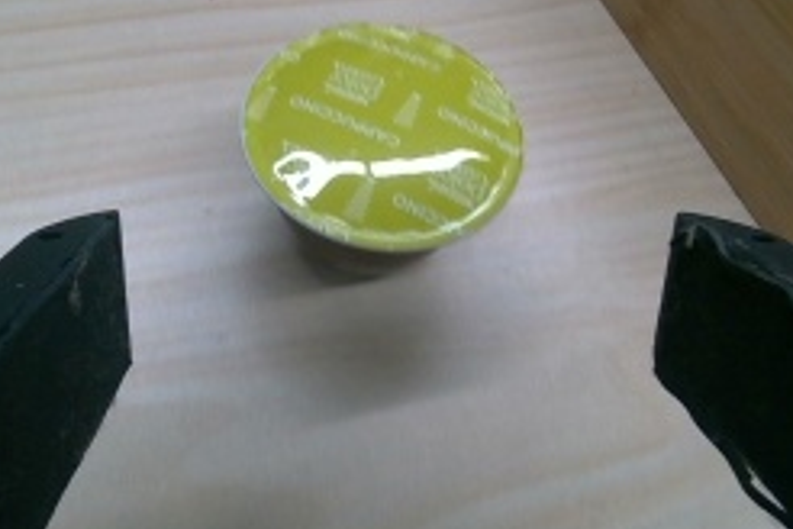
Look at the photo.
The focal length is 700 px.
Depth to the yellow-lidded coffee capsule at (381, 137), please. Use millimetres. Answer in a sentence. Relative to the camera, the yellow-lidded coffee capsule at (381, 137) sits at a depth of 121 mm.
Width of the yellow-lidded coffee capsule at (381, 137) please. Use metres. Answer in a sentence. To grasp the yellow-lidded coffee capsule at (381, 137), the gripper must open about 0.05 m.
